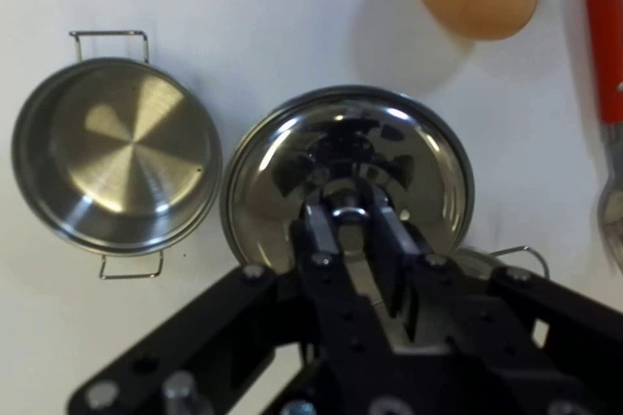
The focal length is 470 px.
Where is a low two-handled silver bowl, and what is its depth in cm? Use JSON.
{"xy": [119, 154], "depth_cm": 25.1}
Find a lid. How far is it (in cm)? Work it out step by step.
Position in the image: (261, 199)
Edges: (224, 190), (468, 159)
Apparent span = sqrt((468 - 224)^2 + (190 - 159)^2) = 246 px
Real span ≈ 9.2 cm
Depth = focal length * real span / apparent span = 470 * 9.2 / 246 = 17.6 cm
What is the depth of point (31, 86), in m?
0.246
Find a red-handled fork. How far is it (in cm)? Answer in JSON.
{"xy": [609, 51], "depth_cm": 24.0}
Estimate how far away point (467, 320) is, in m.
0.097
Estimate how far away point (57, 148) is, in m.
0.241
